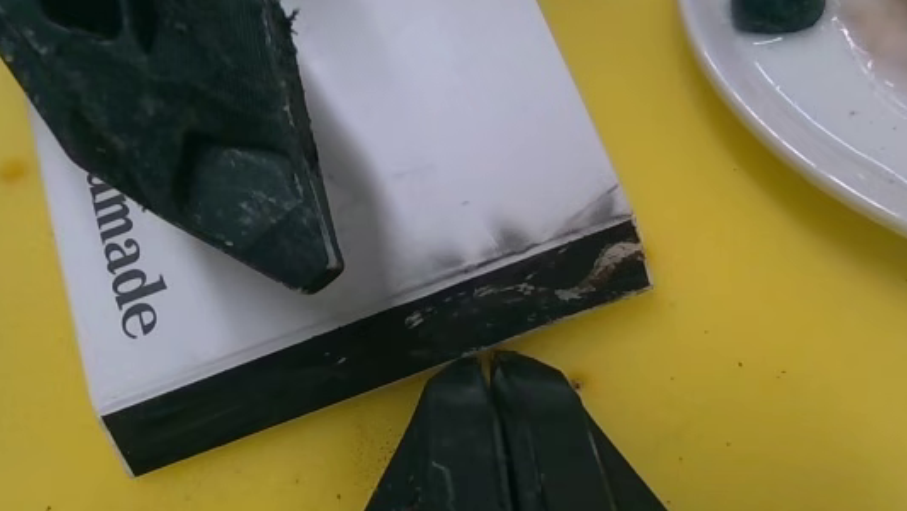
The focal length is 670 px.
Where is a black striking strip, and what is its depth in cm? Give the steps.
Pixel: (577, 276)
Edges: (119, 447), (642, 252)
Size in the image = √((642 - 119)² + (447 - 252)²) = 558 px
Physical size ≈ 8.6 cm
Distance = focal length × physical size / size in the image = 670 × 8.6 / 558 = 10.3 cm
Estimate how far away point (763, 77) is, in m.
0.11
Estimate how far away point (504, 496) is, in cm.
6.7
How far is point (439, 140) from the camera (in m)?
0.11
